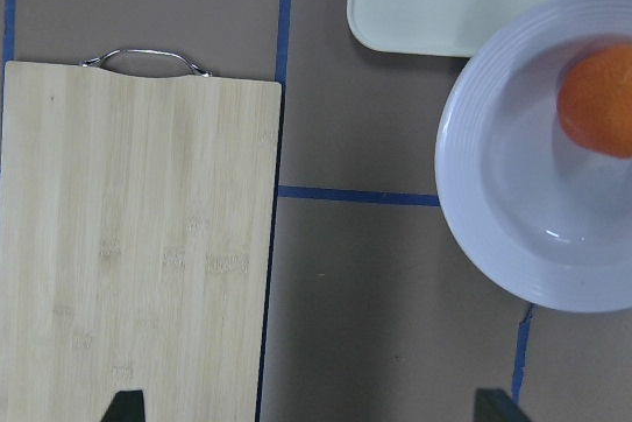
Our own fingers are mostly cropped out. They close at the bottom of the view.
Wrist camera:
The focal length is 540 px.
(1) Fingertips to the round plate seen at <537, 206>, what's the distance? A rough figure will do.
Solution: 0.38 m.
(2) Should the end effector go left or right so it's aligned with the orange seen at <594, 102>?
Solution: Right.
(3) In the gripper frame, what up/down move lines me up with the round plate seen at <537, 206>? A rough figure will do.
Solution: Up by 0.03 m.
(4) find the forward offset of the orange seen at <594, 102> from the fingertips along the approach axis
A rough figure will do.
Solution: 0.24 m.
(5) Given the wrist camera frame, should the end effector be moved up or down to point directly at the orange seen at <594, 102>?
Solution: Up.
